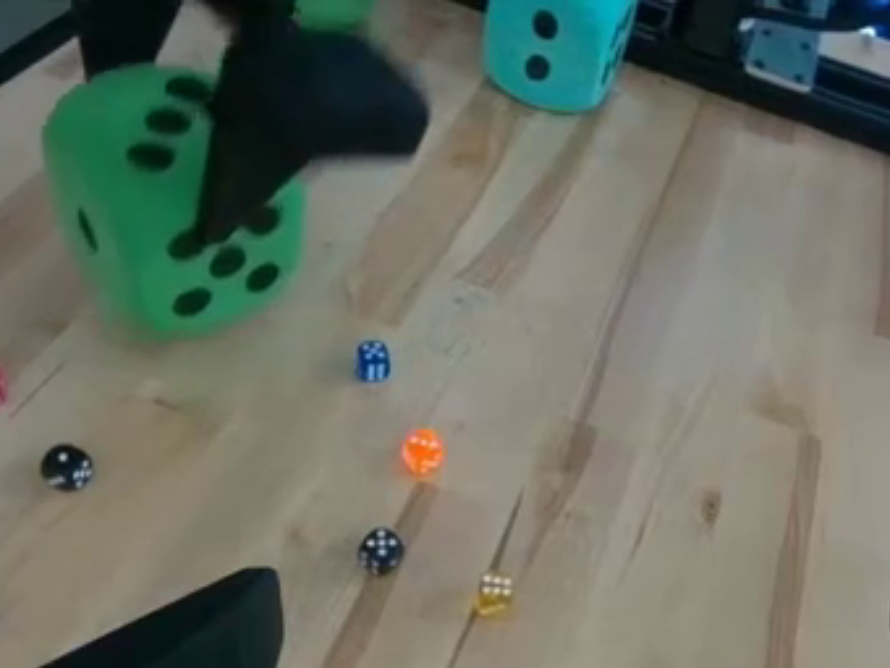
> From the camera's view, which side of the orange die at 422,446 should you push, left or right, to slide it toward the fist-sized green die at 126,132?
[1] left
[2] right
2
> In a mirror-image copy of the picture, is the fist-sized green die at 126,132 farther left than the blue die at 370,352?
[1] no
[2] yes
1
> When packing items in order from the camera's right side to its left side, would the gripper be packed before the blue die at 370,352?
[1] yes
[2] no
1
